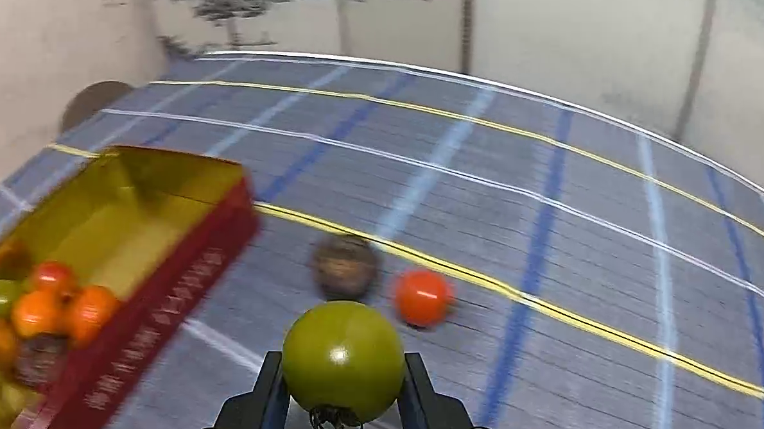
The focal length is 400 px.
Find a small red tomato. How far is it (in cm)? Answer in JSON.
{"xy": [50, 274], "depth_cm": 23.2}
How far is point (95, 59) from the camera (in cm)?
131.9
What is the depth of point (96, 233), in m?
0.30
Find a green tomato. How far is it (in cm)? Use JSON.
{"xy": [343, 358], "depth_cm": 9.8}
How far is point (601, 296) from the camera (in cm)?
21.3
